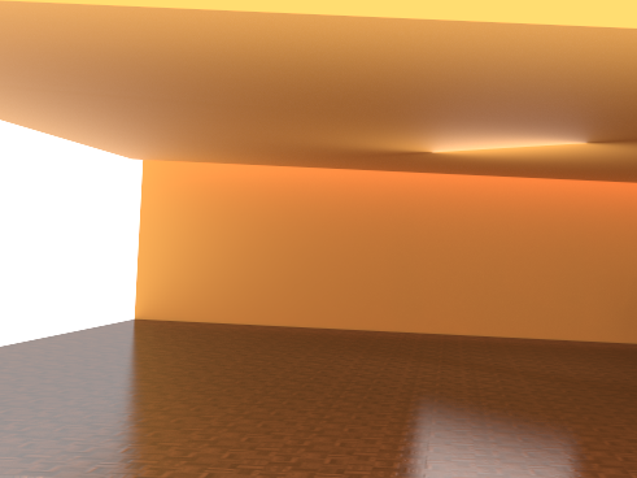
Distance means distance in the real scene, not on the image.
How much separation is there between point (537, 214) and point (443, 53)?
7768 mm

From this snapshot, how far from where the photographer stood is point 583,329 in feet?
40.3

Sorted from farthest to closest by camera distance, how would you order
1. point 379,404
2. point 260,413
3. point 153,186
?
point 153,186
point 379,404
point 260,413

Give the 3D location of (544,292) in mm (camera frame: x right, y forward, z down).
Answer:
(2447, 12332, 586)

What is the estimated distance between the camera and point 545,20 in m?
4.08

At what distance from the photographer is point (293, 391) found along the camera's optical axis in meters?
6.99

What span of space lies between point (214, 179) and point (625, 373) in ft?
18.1

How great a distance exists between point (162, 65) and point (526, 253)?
7.42 meters

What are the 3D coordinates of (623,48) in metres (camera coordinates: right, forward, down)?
(1.20, 4.44, -0.75)

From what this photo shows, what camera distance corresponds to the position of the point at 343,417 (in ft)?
19.7

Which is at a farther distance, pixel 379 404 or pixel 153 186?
pixel 153 186

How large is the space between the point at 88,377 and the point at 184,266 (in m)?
5.47

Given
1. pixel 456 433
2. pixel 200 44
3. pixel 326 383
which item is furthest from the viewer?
pixel 326 383

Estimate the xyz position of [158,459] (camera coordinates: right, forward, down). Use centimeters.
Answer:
(-63, 468, 88)

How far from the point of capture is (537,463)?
4.85 meters

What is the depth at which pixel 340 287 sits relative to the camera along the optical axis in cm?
1259

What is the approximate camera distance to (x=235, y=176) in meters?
12.7

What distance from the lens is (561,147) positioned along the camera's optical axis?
8.52m

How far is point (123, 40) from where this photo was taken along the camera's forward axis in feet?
16.4

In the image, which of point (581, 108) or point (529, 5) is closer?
point (529, 5)

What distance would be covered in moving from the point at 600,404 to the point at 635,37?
129 inches

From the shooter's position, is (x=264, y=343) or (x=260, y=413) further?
(x=264, y=343)

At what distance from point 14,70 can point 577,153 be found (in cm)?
459
